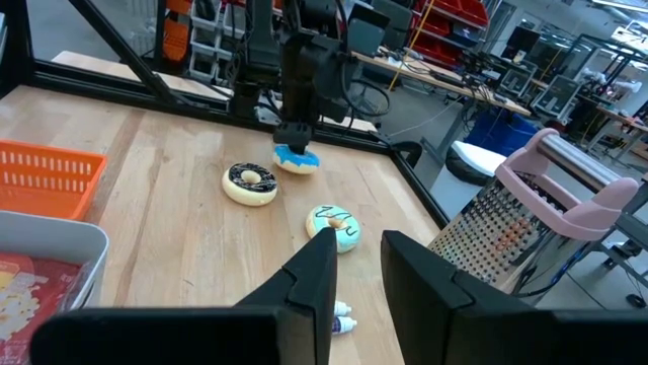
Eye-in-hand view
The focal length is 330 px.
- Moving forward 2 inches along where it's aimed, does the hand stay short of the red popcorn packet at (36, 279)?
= Yes.
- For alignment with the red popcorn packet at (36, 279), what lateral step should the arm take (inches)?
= 9.4 left
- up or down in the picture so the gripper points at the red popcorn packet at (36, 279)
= down
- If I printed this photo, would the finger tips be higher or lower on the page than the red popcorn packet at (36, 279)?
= Higher.
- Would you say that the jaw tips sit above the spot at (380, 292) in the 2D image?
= Yes.
